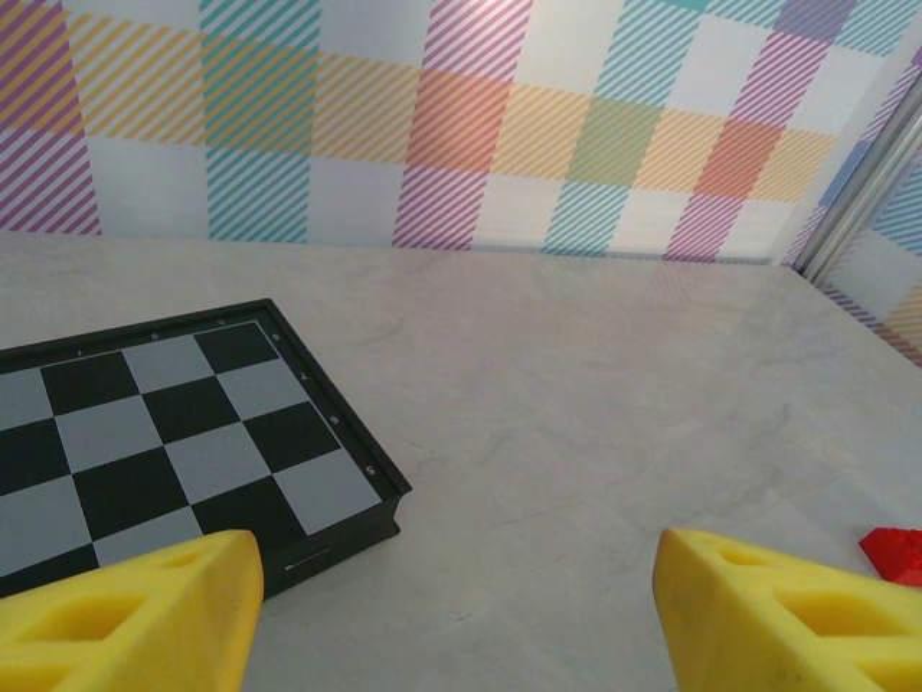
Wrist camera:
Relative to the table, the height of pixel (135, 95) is 4.4 inches.
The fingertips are 7.7 inches off the table.
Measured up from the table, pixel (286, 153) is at 3.1 inches.
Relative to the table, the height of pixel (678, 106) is 6.6 inches.
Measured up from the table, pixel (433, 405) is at 0.0 inches.
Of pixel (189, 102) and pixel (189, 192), pixel (189, 192) is lower.
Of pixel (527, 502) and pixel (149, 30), pixel (149, 30) is higher.
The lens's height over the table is 11.0 inches.
